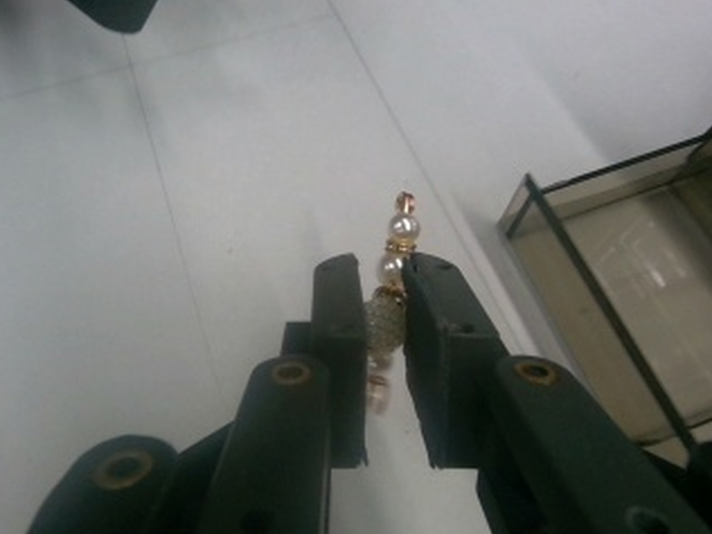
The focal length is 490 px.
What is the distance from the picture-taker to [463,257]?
0.554ft

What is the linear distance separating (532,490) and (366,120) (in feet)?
0.53

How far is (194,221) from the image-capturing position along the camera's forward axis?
17.1cm

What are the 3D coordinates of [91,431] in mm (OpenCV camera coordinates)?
(-77, 48, 140)

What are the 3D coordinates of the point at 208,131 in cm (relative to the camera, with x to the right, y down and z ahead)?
(-5.7, -5.3, 18.8)

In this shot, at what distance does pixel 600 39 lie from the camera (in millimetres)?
217

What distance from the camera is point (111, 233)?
16.7 centimetres

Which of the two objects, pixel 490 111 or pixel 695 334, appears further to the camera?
pixel 490 111

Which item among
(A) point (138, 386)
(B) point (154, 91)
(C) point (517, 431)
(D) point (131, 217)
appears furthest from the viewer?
(B) point (154, 91)

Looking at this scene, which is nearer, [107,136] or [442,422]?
[442,422]

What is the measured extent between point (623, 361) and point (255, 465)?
0.457ft

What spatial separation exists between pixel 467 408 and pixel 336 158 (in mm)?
128

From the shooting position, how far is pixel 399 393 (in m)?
0.15

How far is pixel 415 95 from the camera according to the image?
19.9 cm

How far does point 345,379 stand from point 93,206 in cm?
13.8

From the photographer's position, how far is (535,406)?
0.06 metres

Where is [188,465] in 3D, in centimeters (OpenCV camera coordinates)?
(-2.1, 2.5, 6.2)

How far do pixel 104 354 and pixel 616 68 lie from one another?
0.23 metres

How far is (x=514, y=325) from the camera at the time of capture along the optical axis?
0.522 feet

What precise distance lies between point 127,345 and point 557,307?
5.46 inches

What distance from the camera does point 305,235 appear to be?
170 mm

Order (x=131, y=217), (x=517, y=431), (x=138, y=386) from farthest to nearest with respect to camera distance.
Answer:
(x=131, y=217) > (x=138, y=386) > (x=517, y=431)

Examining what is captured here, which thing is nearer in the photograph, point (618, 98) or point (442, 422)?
point (442, 422)
